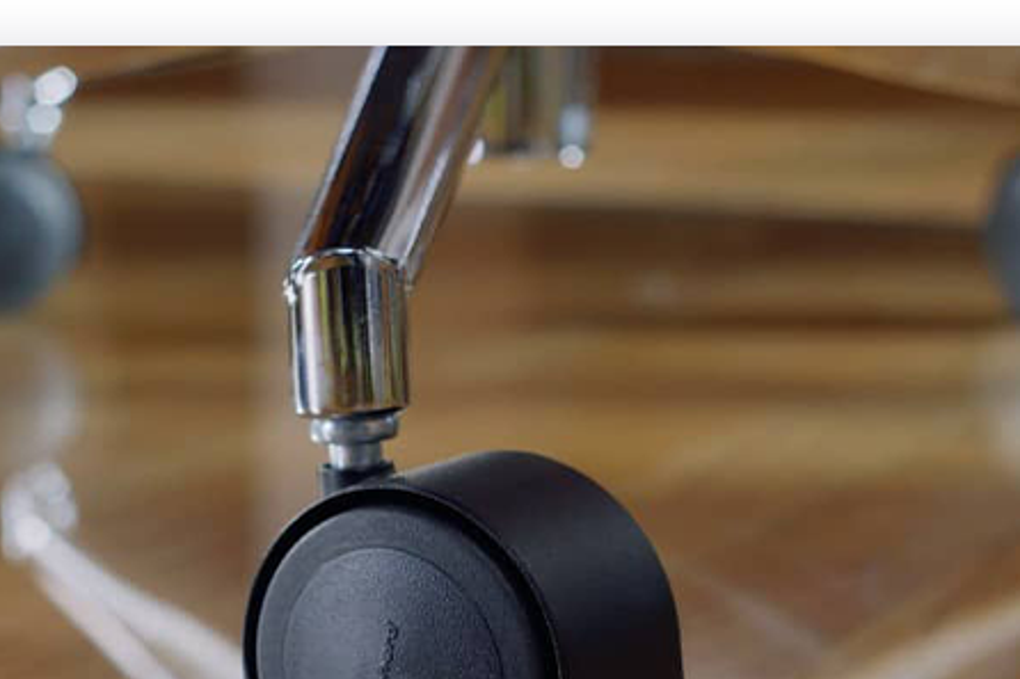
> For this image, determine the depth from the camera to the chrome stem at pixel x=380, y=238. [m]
0.462 meters
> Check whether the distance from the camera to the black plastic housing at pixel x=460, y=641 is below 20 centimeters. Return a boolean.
false
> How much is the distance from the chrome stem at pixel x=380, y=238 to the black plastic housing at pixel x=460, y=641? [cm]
6.6 centimeters
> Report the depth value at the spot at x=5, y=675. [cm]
53.6 centimeters
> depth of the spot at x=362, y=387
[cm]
45.3 centimeters
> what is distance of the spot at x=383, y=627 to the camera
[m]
0.444 meters
